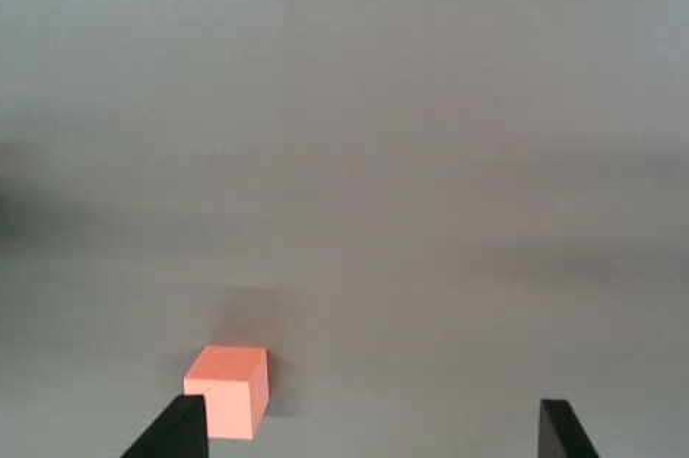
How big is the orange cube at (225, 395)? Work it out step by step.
True size ~ 8.5 cm
Endpoints: (224, 437), (228, 345)
Size in the image = sqrt((228 - 224)**2 + (437 - 345)**2) = 92 px
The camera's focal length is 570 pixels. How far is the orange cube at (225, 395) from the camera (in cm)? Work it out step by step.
Depth = focal length * true size / size in the image = 570 * 8.5 / 92 = 52.7 cm
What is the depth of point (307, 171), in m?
0.509
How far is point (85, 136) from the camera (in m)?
0.499
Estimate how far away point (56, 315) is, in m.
0.555
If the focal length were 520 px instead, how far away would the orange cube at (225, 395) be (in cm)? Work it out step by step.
Depth = focal length * true size / size in the image = 520 * 8.5 / 92 = 48.0 cm
